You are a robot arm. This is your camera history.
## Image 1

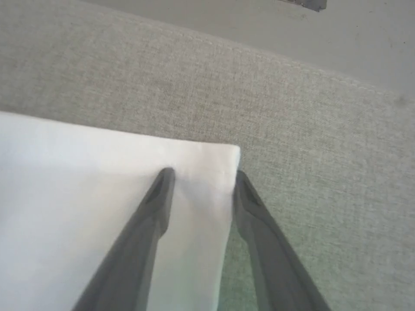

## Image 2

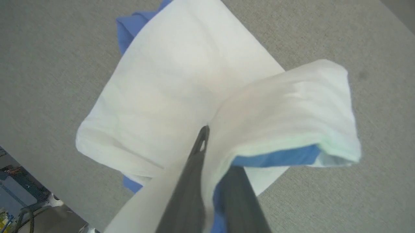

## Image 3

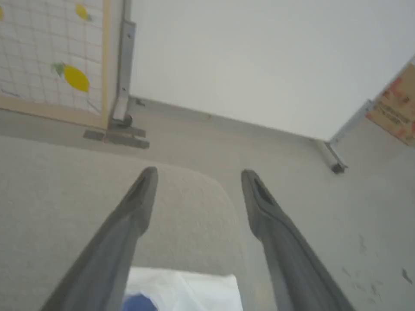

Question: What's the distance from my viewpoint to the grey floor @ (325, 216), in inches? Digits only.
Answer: 37.1

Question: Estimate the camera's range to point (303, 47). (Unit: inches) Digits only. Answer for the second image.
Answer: 7.2

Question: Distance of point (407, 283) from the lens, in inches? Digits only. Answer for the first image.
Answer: 4.3

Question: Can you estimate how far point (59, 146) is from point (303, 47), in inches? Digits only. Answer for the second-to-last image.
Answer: 12.2

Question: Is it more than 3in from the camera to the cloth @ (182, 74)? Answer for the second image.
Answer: yes

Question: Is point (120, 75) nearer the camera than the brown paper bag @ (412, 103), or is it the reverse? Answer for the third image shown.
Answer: point (120, 75)

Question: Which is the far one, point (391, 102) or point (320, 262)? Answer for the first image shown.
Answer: point (391, 102)

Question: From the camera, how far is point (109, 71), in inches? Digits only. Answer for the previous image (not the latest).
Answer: 6.8

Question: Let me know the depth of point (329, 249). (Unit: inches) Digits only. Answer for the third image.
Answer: 32.7

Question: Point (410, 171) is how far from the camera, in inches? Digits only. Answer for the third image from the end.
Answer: 4.7

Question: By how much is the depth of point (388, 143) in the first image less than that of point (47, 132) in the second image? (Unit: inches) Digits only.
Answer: 2.5

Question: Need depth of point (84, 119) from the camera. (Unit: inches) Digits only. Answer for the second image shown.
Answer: 6.5

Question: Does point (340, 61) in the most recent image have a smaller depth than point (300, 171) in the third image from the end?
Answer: no

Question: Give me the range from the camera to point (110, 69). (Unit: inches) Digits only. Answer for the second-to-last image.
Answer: 6.8

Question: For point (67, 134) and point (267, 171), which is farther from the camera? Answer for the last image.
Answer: point (267, 171)

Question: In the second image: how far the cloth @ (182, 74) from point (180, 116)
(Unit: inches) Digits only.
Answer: 1.6

